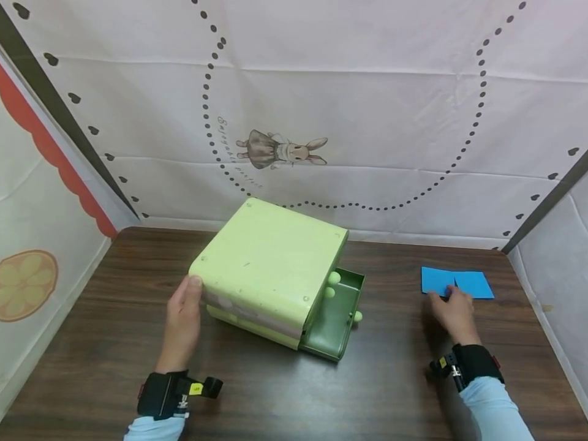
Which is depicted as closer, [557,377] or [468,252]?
[557,377]

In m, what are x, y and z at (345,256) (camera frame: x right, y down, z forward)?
(0.132, 0.101, 0.758)

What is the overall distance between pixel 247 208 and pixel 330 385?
15.12 inches

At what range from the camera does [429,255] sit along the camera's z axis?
749 mm

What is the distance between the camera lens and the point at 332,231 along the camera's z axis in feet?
1.656

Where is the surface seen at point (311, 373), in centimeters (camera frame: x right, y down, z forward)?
(3.4, 31.7, 55.5)

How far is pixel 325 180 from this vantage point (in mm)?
636

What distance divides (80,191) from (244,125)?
0.389 m

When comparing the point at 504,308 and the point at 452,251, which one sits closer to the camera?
the point at 504,308

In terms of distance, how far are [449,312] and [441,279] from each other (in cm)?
16.0

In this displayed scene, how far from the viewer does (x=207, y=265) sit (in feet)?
1.488

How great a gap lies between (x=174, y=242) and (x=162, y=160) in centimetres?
25.5

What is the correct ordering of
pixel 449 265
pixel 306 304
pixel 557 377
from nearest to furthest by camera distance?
pixel 306 304 < pixel 557 377 < pixel 449 265

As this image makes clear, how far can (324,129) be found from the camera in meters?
0.536

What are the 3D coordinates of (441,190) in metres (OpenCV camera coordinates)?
(0.320, -0.073, 0.627)

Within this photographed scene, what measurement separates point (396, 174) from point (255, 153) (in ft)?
0.958

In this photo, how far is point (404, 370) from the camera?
21.84 inches

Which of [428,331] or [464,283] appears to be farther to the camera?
[464,283]

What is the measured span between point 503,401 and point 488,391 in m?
0.020

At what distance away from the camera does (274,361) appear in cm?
57.3

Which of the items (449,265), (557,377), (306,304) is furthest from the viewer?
(449,265)

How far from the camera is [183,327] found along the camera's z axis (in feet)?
1.458

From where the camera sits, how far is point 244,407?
519mm
